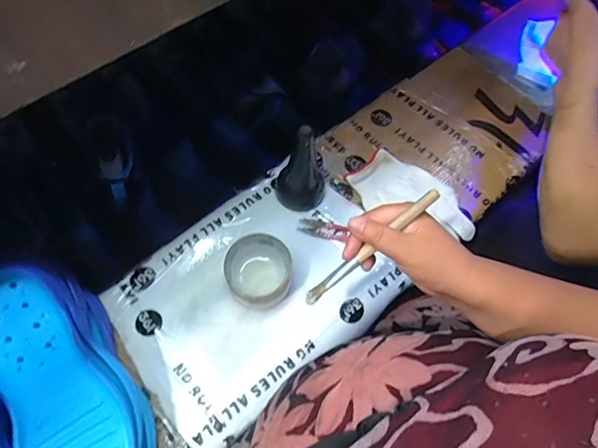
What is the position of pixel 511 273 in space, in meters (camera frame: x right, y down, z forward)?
(0.193, 0.045, 0.389)

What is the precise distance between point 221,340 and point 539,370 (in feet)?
1.21

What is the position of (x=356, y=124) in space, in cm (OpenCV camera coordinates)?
(9.4, -16.1, 69.1)

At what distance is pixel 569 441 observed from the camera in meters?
0.20

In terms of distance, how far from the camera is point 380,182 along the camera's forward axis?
63.2 centimetres

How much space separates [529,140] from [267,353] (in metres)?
0.54

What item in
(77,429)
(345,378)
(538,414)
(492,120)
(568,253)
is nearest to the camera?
(538,414)

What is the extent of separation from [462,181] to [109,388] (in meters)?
0.54

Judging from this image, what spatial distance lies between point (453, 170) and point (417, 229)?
1.054ft

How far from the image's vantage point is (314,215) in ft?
2.00

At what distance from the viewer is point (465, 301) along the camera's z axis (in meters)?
0.38

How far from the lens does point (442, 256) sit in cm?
37.6

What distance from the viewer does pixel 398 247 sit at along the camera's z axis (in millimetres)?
371

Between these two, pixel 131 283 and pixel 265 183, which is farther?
pixel 265 183

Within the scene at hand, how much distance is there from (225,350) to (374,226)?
0.26 m

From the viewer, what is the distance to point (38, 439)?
15.53 inches

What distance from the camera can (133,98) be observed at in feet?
2.40

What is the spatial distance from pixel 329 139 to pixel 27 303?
0.46 m

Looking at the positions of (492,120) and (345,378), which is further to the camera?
(492,120)

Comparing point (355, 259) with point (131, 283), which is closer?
point (355, 259)

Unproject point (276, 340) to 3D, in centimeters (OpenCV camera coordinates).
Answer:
(-2.9, 14.6, 53.4)

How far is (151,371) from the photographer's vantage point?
1.667 feet

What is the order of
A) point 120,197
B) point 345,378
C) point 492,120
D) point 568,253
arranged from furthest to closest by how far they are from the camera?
1. point 492,120
2. point 120,197
3. point 568,253
4. point 345,378
